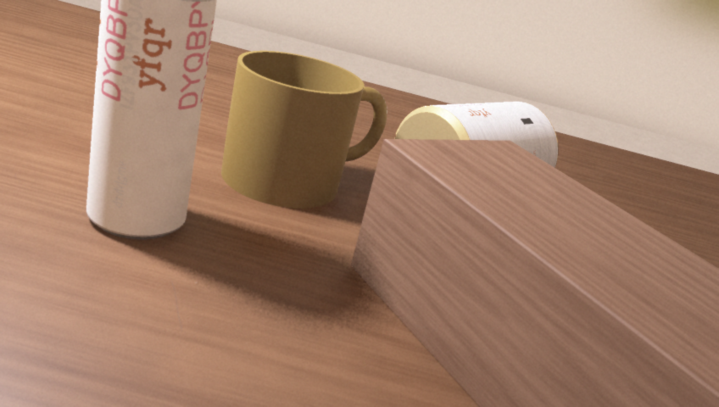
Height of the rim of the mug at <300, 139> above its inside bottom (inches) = 2.9 in
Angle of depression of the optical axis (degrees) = 24°
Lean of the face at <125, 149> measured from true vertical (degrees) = 0°
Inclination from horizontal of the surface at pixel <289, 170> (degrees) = 89°
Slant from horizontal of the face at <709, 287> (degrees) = 0°
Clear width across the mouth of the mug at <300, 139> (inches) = 3.0 in
